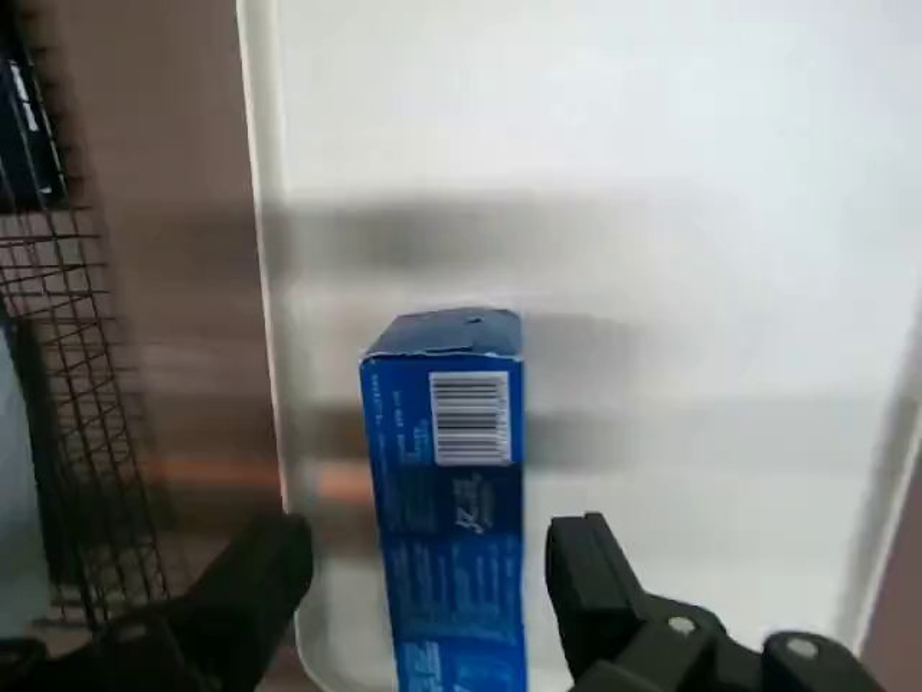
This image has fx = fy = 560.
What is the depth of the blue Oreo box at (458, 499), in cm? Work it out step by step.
Actual size ~ 5.2 cm
Endpoints: (373, 500), (521, 499)
Size in pixels = sqrt((521 - 373)**2 + (500 - 499)**2) = 148 px
Depth = focal length * actual size / size in pixels = 560 * 5.2 / 148 = 19.7 cm
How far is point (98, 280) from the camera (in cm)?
25.6
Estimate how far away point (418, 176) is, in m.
0.22
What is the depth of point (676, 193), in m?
0.21
